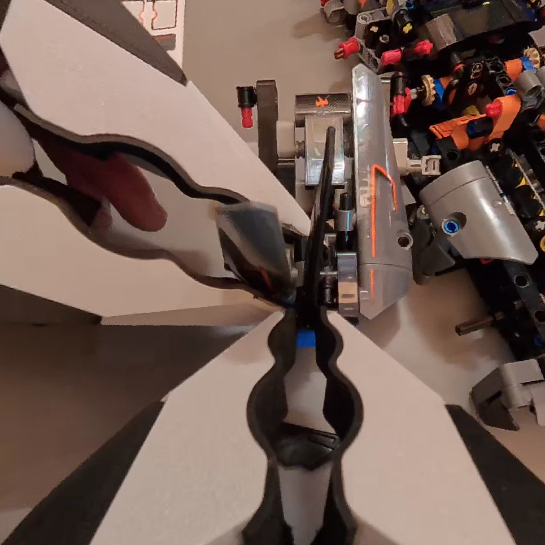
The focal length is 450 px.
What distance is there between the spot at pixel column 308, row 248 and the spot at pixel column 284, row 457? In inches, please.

3.2 in

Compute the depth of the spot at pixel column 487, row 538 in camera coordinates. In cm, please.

5.9 cm

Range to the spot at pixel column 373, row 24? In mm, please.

241 mm

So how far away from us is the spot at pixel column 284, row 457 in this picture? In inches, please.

6.7 in

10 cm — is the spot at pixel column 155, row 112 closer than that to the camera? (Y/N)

N

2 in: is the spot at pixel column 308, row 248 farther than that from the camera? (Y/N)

Y

